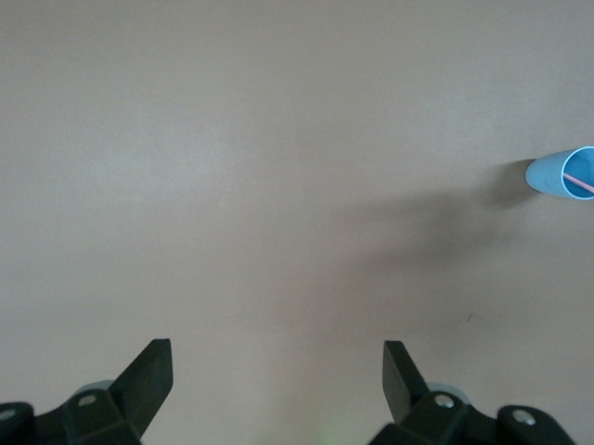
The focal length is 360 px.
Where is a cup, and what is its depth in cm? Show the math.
Location: (557, 173)
Endpoints: (559, 152), (559, 196)
Size in pixels = 196 - 152 = 44 px
Real size: about 6.8 cm
Depth = focal length * real size / size in pixels = 360 * 6.8 / 44 = 55.6 cm
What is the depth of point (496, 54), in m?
0.596
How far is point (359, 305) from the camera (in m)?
0.657
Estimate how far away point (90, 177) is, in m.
0.620
